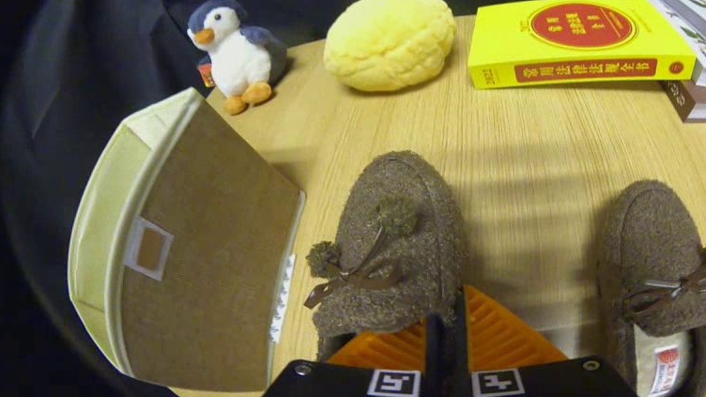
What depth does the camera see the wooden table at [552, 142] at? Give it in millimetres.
231 mm
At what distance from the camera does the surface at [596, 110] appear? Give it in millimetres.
219 mm
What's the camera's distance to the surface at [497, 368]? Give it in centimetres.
7.4 cm
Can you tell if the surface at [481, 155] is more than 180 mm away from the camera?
yes
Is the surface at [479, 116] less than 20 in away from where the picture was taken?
yes
